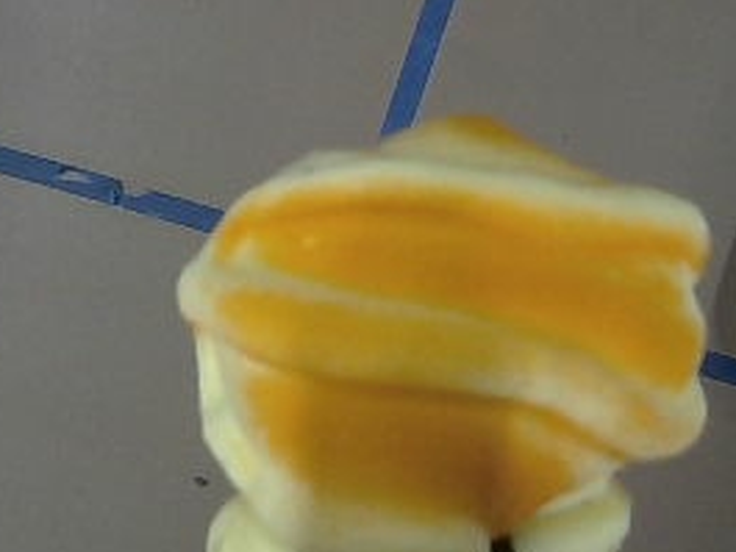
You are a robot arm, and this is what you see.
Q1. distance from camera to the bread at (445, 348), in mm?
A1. 147 mm.

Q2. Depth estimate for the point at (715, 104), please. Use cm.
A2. 46.0 cm.

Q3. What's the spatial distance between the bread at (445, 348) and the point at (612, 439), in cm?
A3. 2.3 cm.

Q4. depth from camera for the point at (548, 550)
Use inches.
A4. 6.1 in.

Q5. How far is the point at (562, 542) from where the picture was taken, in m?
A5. 0.156 m.

